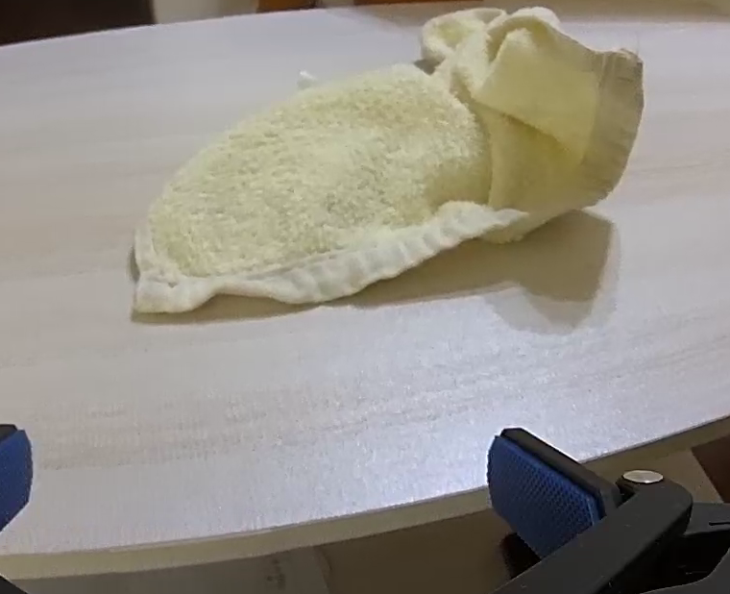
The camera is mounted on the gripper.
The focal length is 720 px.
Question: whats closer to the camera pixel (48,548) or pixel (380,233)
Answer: Of pixel (48,548) and pixel (380,233), the one in front from the camera's view is pixel (48,548).

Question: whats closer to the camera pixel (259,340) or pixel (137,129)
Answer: Of pixel (259,340) and pixel (137,129), the one in front from the camera's view is pixel (259,340).

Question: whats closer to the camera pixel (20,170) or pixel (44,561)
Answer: Of pixel (20,170) and pixel (44,561), the one in front from the camera's view is pixel (44,561).

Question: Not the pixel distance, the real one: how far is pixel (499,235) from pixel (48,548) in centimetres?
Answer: Measured in 3D, the distance from pixel (499,235) to pixel (48,548) is 19.0 centimeters.

